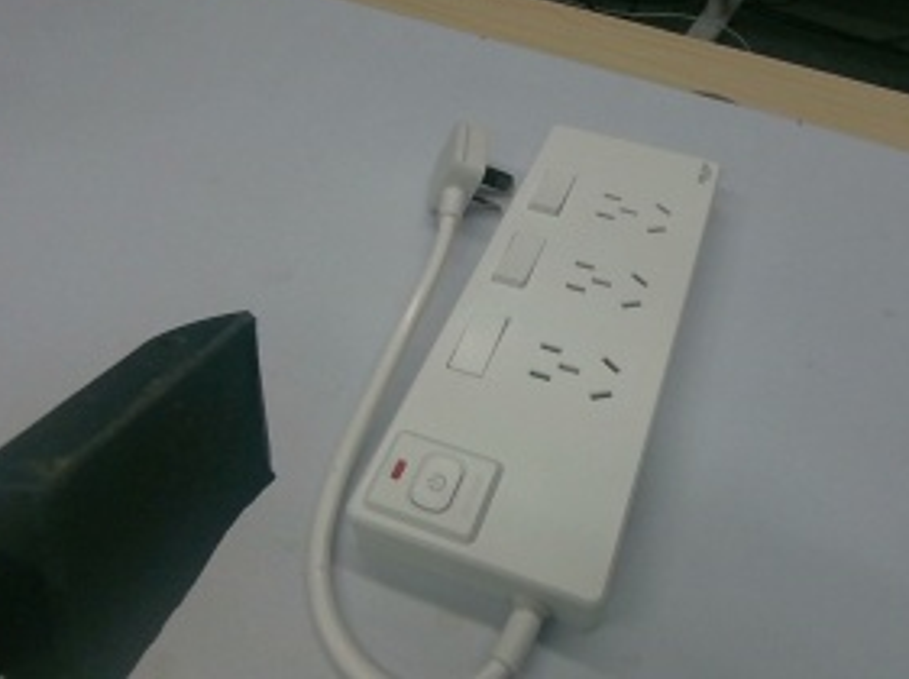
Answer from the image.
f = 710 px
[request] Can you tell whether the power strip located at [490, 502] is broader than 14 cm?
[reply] No.
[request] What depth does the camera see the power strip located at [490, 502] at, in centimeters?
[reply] 22.6 cm.
